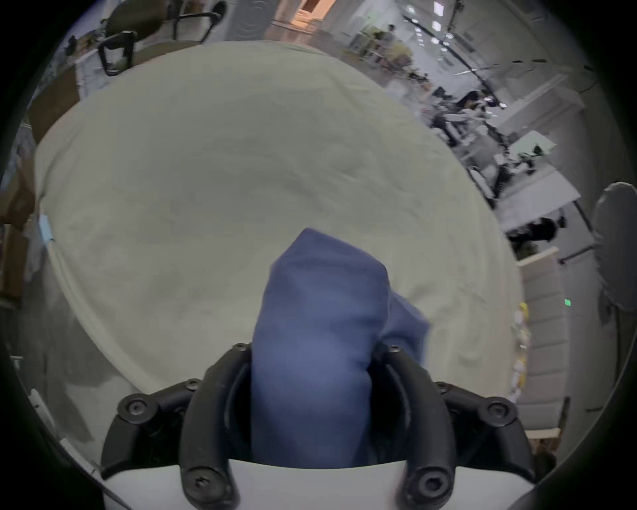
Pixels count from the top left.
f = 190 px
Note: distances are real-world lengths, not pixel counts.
Query: Tell me how far it is between the point at (220, 177) and the point at (355, 169). A rough figure will do.
Result: About 0.19m, straight-line.
Query: Compute the depth of the point at (452, 295) in camera coordinates. A rough figure will do.
Result: The depth is 0.27m.
Query: Report the depth value at the point at (308, 102). A rough figure will do.
Result: About 0.28m.
Query: Where along the depth axis is the point at (356, 203), counting from the camera? A rough figure will do.
Result: Depth: 0.24m.
Query: Is it the case that the point at (355, 169) lies farther from the camera than the point at (220, 177)? (yes/no)
Result: Yes.
Query: Between the point at (437, 273) and the point at (308, 102), how far is it? A rough figure will do.
Result: Approximately 0.38m.
Query: Measure the straight-line distance from the point at (452, 295) to the point at (445, 255). A rough figure will do.
Result: That's roughly 0.07m.
Query: I need to know: is the point at (437, 273) over 0.4m from the camera? (yes/no)
Result: No.
